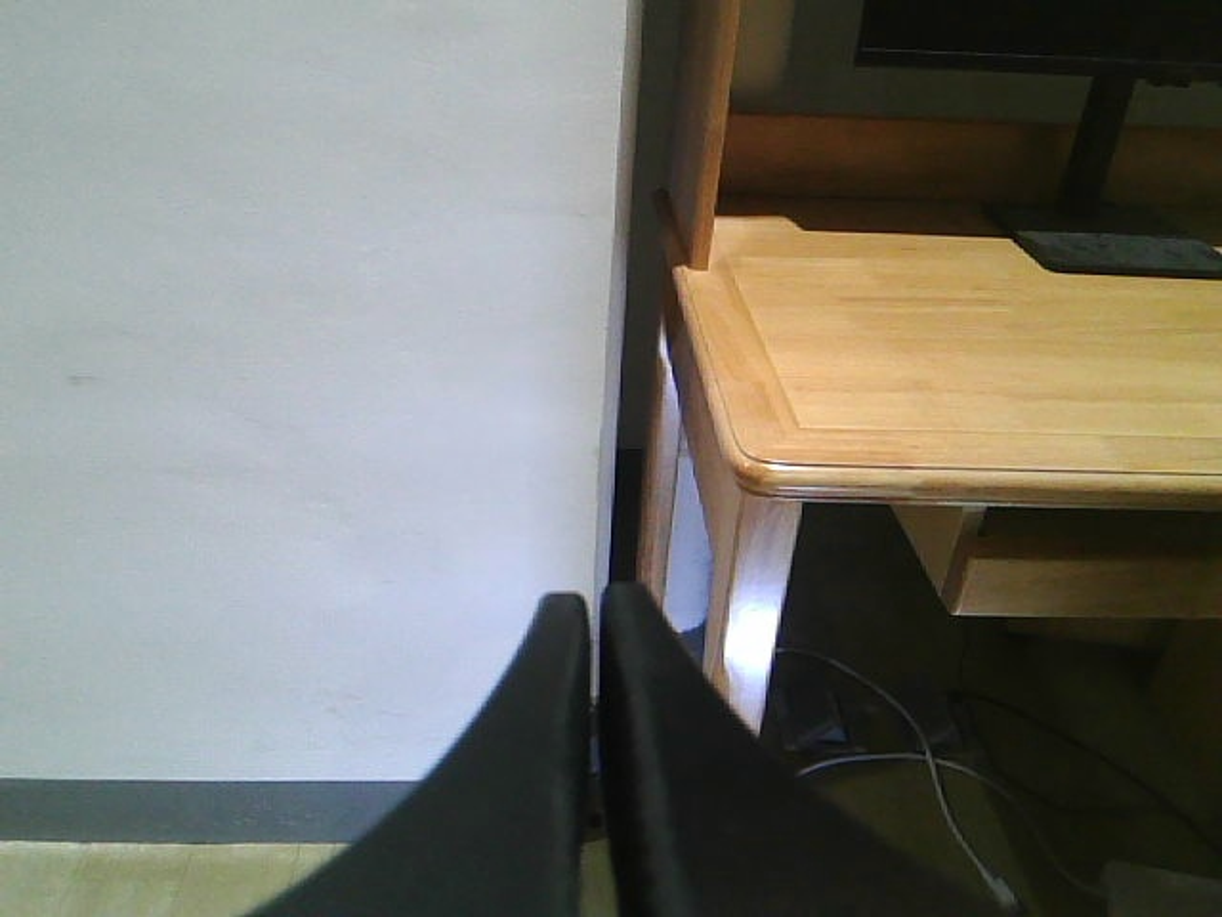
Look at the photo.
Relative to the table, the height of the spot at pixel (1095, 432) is 0.0 in.
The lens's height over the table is 11.4 in.
